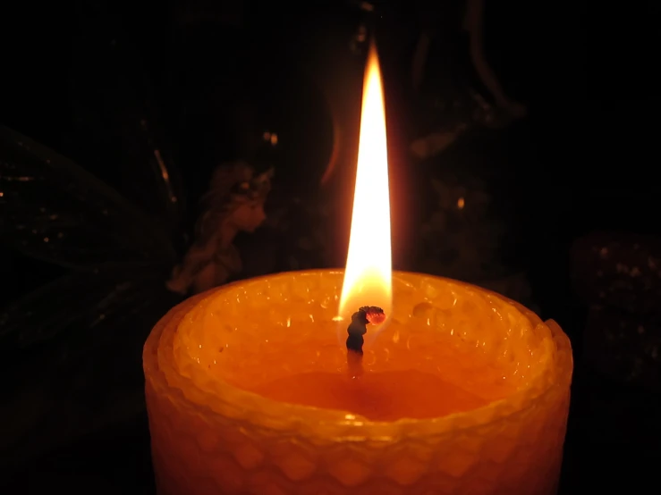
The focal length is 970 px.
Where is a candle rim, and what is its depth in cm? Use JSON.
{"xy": [347, 418], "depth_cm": 14.6}
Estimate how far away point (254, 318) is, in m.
0.194
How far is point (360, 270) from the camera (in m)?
0.184
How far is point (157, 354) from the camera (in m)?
0.164
